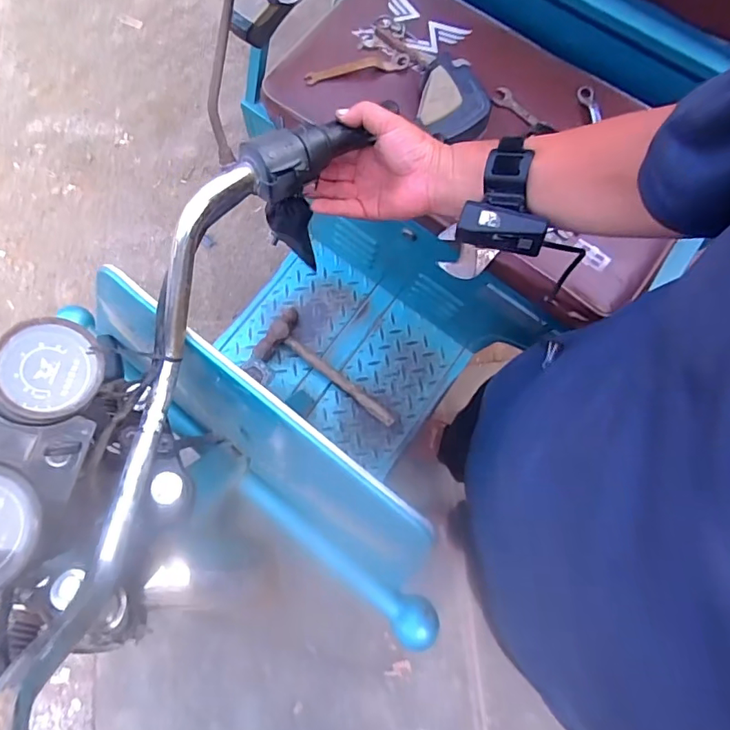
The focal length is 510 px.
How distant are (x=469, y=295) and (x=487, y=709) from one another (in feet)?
3.03

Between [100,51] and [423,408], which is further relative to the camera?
[100,51]

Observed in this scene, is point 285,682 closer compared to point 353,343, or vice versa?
point 353,343

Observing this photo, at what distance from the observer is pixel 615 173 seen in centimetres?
38.5

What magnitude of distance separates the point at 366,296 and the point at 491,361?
39.0 centimetres

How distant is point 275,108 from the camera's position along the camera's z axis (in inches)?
27.43

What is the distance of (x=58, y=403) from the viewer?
1.381 ft

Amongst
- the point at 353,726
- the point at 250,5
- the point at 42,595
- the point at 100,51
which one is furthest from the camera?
the point at 100,51

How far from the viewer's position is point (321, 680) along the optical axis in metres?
1.19

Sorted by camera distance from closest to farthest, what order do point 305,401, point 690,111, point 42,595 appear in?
point 690,111 < point 42,595 < point 305,401

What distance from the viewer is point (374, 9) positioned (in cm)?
72.3

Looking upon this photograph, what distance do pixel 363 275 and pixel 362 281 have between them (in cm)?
1.2

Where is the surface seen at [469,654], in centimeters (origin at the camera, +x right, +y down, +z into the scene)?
(20.8, 58.5, 121.2)

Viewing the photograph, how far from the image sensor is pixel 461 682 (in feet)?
4.00

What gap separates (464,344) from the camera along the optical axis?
1052 millimetres

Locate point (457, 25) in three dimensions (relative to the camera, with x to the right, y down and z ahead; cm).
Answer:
(14.1, -51.7, 71.7)

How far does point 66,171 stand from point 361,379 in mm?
1004

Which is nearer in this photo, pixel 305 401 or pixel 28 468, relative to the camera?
pixel 28 468

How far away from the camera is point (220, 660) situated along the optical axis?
1.17m

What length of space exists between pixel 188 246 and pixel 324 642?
1021 mm

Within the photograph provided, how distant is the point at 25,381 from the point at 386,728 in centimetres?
111.5

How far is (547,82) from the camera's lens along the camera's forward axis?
71.4 cm

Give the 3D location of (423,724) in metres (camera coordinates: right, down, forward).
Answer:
(0.111, 0.725, 1.218)
